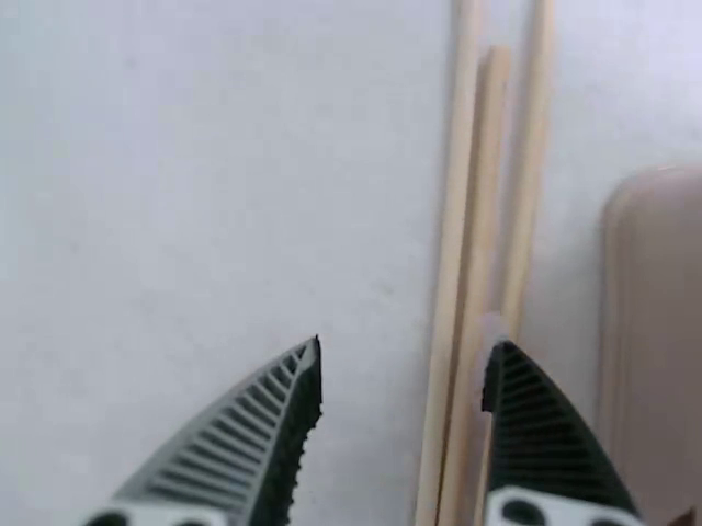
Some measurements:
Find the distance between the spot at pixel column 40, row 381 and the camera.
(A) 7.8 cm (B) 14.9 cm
B
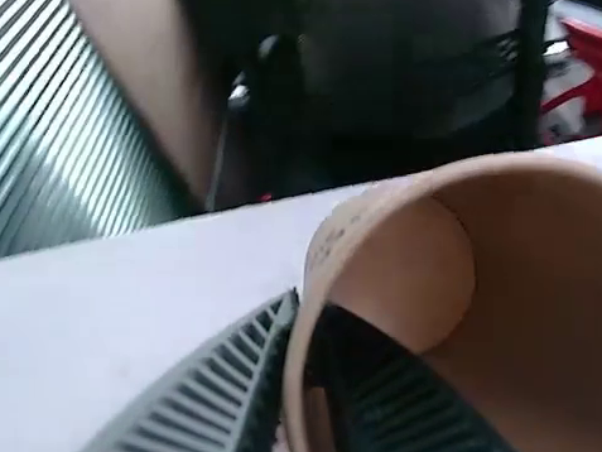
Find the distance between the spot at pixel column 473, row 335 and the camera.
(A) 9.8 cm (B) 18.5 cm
B
